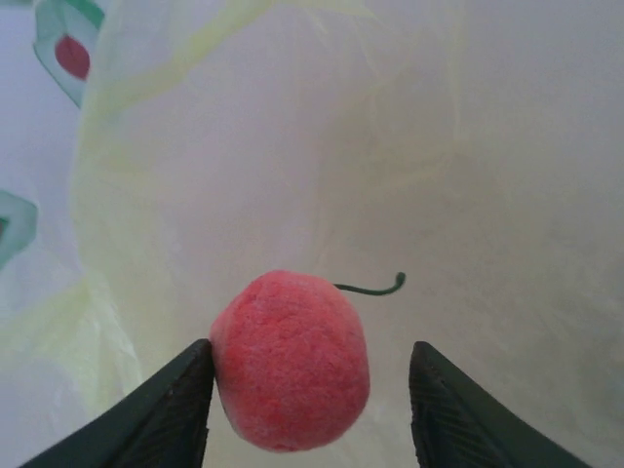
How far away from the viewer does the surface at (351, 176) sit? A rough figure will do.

0.19 m.

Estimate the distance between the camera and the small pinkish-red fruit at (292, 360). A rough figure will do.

0.09 m.

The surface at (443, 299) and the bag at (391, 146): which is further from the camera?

The bag at (391, 146).

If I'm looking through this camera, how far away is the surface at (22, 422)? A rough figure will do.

0.29 m.

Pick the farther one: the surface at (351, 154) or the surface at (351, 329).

The surface at (351, 154).

